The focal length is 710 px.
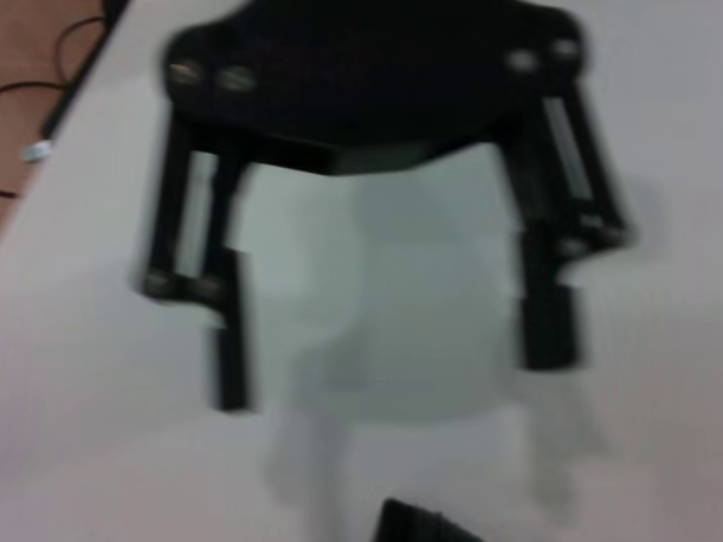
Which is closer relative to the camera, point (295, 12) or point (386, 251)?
point (295, 12)

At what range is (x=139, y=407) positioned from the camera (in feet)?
0.801

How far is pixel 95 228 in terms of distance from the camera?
0.292m

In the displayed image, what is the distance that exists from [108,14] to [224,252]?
1352 mm

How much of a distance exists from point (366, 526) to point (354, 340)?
0.223 feet

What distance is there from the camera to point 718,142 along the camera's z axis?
0.341m

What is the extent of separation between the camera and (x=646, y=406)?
254mm

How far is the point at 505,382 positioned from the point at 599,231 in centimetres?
10.8

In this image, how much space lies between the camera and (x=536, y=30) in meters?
0.157

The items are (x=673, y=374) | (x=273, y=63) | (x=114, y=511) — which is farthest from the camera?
(x=673, y=374)

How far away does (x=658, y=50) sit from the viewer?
1.259 feet

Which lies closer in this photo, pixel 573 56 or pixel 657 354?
pixel 573 56

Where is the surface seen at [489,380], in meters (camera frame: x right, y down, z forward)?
(0.046, 0.039, 0.257)

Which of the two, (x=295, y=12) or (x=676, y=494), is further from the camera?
(x=676, y=494)

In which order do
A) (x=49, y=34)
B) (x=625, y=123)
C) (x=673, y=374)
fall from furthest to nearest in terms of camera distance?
(x=49, y=34), (x=625, y=123), (x=673, y=374)

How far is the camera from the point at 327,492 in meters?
0.229

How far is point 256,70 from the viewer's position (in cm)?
14.8

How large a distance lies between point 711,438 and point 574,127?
0.143 meters

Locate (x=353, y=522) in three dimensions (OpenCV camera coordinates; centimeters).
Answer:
(-0.3, 7.8, 22.3)

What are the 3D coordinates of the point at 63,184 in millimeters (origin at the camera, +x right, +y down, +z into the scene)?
(-126, -37, 307)

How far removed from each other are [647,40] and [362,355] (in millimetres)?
253

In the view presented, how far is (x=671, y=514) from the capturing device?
0.230 metres

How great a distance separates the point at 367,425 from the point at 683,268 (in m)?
0.148
